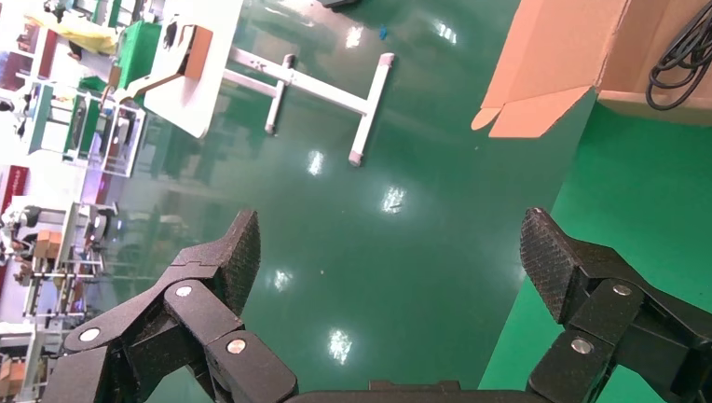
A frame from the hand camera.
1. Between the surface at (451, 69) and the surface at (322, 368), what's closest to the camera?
the surface at (451, 69)
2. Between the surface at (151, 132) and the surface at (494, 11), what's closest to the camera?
the surface at (494, 11)
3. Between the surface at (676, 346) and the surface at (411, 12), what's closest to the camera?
the surface at (676, 346)
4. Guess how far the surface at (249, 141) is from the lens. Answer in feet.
approx. 9.9ft
